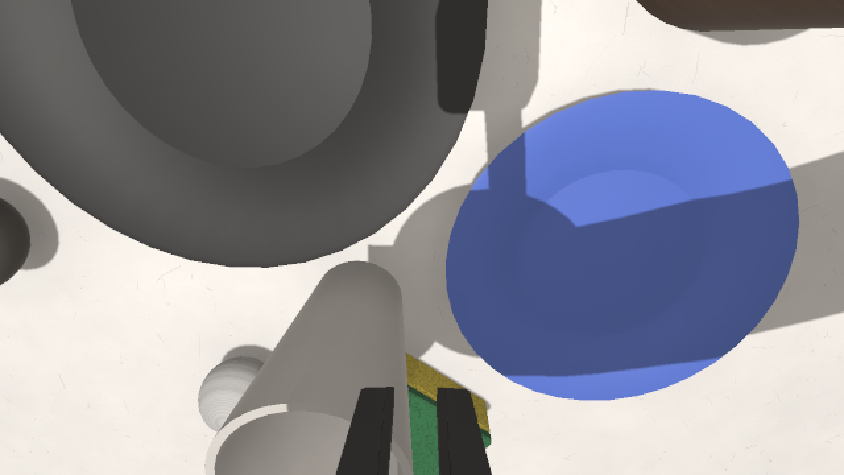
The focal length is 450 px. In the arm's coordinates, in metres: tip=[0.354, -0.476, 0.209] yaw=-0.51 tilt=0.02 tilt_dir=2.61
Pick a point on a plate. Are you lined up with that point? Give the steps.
Plate: at (239, 115)
Going straight down, the gripper lands at: (422, 225)
Gap right in the picture ≈ -0.082 m
Gap up in the picture ≈ 0.052 m
Picture right, in the arm's axes = (cos(yaw), sin(yaw)) = (cos(-0.51), sin(-0.51)) = (0.873, -0.488)
Picture up, in the arm's axes = (-sin(yaw), cos(yaw)) = (0.488, 0.873)
Move = gap right * picture right + gap up * picture up = -0.082 * (0.873, -0.488) + 0.052 * (0.488, 0.873) = (-0.046, 0.085) m
Goal = tip + move = (0.354, -0.476) + (-0.046, 0.085) = (0.308, -0.391) m
Distance to move = sqrt((-0.046)^2 + 0.085^2) = 0.097 m
Lined up (within 0.02 m)? 0.097 >= 0.02, so no
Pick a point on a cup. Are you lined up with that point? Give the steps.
Cup: at (322, 379)
Going straight down, the gripper lands at: (422, 225)
Gap right in the picture ≈ -0.029 m
Gap up in the picture ≈ -0.012 m
Picture right, in the arm's axes = (cos(yaw), sin(yaw)) = (cos(-0.51), sin(-0.51)) = (0.873, -0.488)
Picture up, in the arm's axes = (-sin(yaw), cos(yaw)) = (0.488, 0.873)
Move = gap right * picture right + gap up * picture up = -0.029 * (0.873, -0.488) + (-0.012) * (0.488, 0.873) = (-0.031, 0.004) m
Goal = tip + move = (0.354, -0.476) + (-0.031, 0.004) = (0.323, -0.472) m
Distance to move = sqrt((-0.031)^2 + 0.004^2) = 0.031 m
Lined up (within 0.02 m)? 0.031 >= 0.02, so no
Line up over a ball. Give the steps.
Ball: at (226, 388)
Going straight down, the gripper lands at: (422, 225)
Gap right in the picture ≈ -0.096 m
Gap up in the picture ≈ -0.078 m
Picture right, in the arm's axes = (cos(yaw), sin(yaw)) = (cos(-0.51), sin(-0.51)) = (0.873, -0.488)
Picture up, in the arm's axes = (-sin(yaw), cos(yaw)) = (0.488, 0.873)
Move = gap right * picture right + gap up * picture up = -0.096 * (0.873, -0.488) + (-0.078) * (0.488, 0.873) = (-0.122, -0.021) m
Goal = tip + move = (0.354, -0.476) + (-0.122, -0.021) = (0.232, -0.497) m
Distance to move = sqrt((-0.122)^2 + (-0.021)^2) = 0.124 m
Lined up before moving (within 0.02 m)? 0.124 >= 0.02, so no
